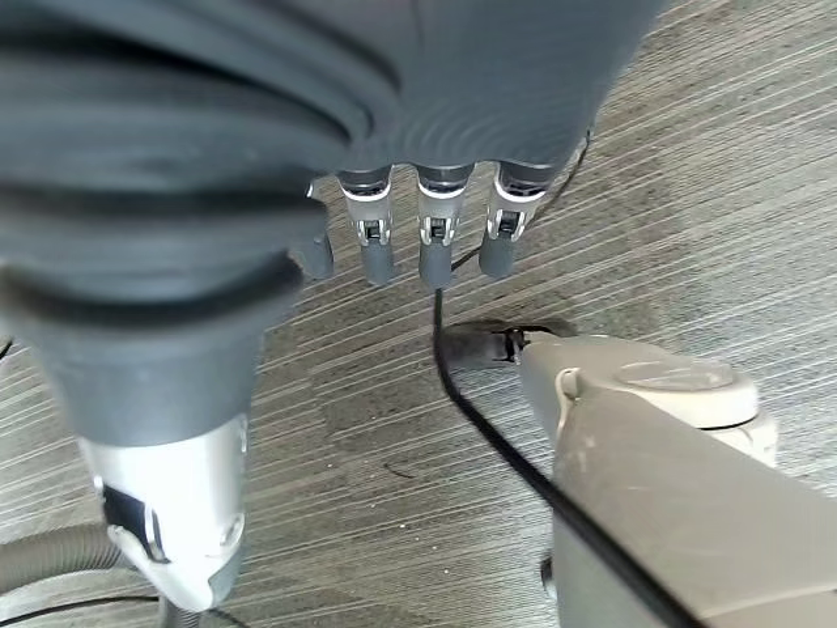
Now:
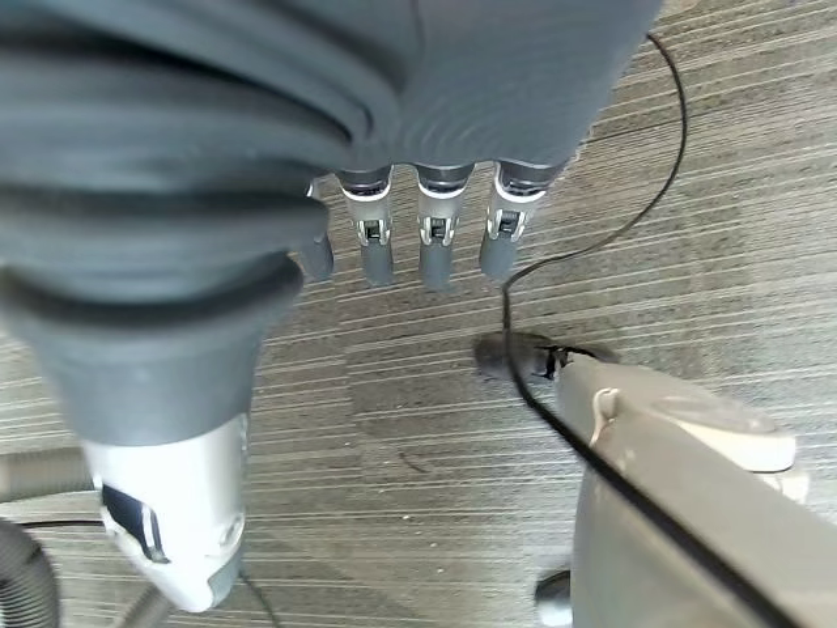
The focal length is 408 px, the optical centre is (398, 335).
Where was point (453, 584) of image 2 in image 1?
[461, 582]
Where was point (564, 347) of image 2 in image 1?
[519, 327]
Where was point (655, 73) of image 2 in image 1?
hidden
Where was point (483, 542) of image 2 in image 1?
[482, 534]
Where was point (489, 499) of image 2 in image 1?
[480, 490]
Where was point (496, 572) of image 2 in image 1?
[500, 561]
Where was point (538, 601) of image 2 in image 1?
[545, 581]
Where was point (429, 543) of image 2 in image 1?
[430, 547]
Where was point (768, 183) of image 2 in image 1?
[681, 130]
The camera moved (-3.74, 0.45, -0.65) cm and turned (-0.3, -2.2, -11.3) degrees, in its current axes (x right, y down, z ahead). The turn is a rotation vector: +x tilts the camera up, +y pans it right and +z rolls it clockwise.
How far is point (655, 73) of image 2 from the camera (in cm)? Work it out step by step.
In image 1: hidden, so can't triangulate
Depth by eye ≈ 49.9 cm
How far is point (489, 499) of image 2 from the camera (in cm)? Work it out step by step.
In image 1: (480, 490)
Lens distortion: small
With the camera's turn undone = (480, 490) rotated by (0.3, 2.2, 11.3) degrees = (464, 503)
Parallax in x = 464 − 489 = -25 px
Pixels from centre = 464 − 398 = 66 px
Depth = (focal length × move right − pixels from centre × move ahead) / parallax = (408 × (-3.74) − 66 × (-0.65)) / (-25) = (-1525.92 − (-42.9)) / (-25) = -1483.02 / (-25) = 59.3 cm
